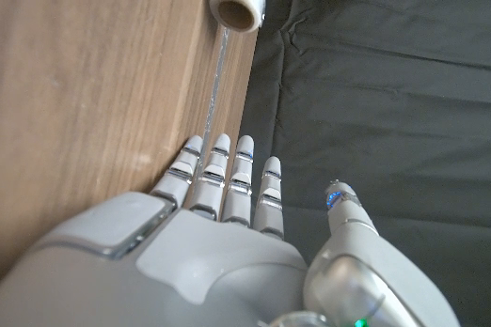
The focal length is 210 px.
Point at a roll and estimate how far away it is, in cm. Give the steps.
Position in the image: (238, 14)
Endpoints: (213, 15), (262, 15)
Apparent size = 262 − 213 = 49 px
True size ≈ 4.3 cm
Depth = focal length × true size / apparent size = 210 × 4.3 / 49 = 18.4 cm
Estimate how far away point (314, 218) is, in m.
0.510
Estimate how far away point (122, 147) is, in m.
0.105
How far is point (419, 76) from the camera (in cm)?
51.2
